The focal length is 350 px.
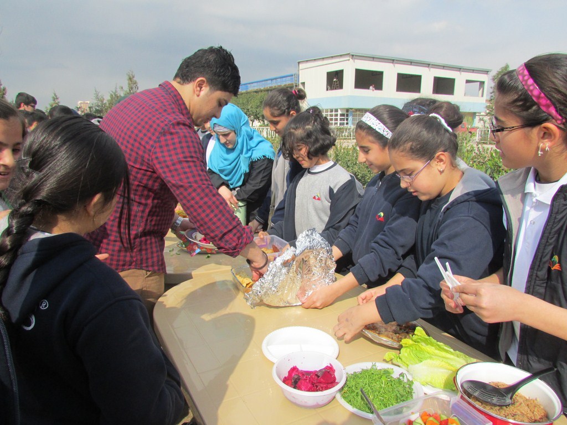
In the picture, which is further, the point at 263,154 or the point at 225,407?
the point at 263,154

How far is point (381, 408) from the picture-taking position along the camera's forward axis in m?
1.11

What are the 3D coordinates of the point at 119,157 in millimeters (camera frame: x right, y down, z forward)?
(-473, -157, 1002)

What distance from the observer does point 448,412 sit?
1.02m

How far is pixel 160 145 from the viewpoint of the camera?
169 centimetres

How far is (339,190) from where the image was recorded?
2.60 metres

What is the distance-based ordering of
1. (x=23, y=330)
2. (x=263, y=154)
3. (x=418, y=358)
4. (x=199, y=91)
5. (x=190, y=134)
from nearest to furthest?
(x=23, y=330), (x=418, y=358), (x=190, y=134), (x=199, y=91), (x=263, y=154)

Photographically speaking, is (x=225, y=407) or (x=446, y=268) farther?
(x=446, y=268)

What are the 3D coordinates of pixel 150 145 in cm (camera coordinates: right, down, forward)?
(-65, -33, 170)

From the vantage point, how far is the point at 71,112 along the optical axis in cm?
473

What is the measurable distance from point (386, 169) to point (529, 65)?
1.06m

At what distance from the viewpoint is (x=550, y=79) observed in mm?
1104

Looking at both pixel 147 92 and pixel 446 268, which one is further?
pixel 147 92

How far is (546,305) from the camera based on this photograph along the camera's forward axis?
3.58ft

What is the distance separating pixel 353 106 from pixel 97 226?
109 ft

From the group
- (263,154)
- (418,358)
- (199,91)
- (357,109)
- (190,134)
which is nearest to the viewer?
(418,358)

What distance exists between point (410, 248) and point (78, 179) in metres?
1.66

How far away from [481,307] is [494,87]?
85cm

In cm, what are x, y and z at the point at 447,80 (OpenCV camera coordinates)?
(1766, -1426, 3756)

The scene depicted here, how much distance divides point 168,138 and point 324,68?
113 feet

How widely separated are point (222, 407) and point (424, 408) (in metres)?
0.64

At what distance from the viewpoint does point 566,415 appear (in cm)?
115

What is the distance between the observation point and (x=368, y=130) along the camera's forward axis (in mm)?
2127
